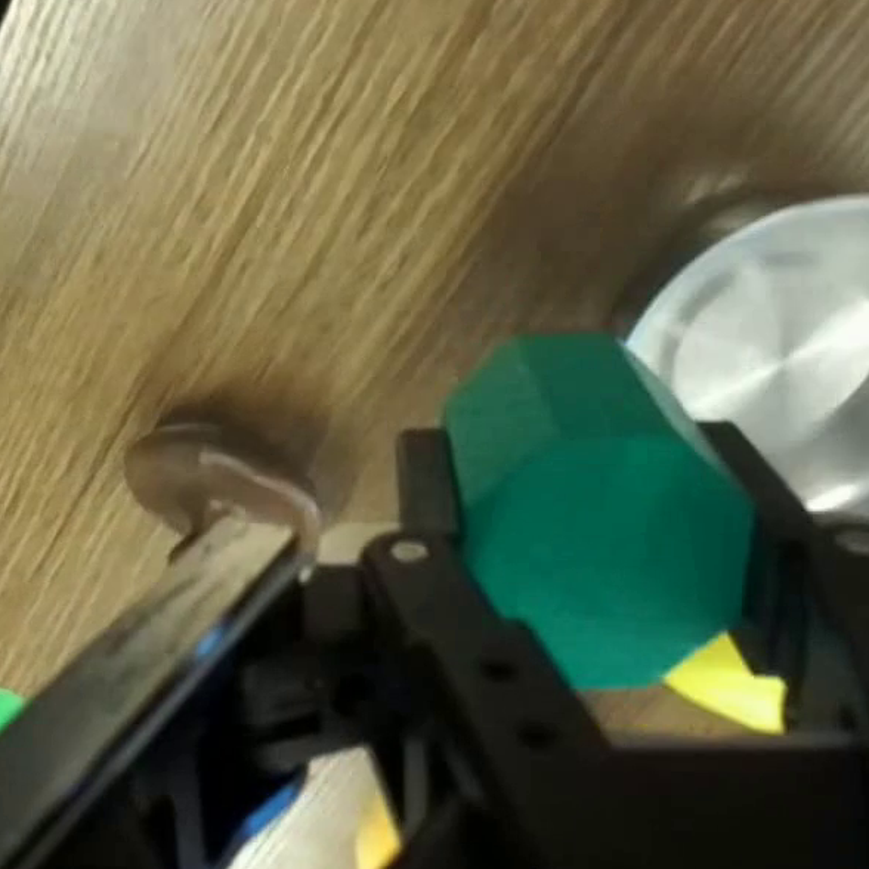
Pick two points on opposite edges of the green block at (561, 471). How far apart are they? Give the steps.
Real span ≈ 5.4 cm
Endpoints: (482, 366), (695, 649)
Span in the image = √((695 - 482)² + (649 - 366)²) = 354 px
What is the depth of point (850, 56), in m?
0.23
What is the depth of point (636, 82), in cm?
22.9
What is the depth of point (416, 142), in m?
0.23
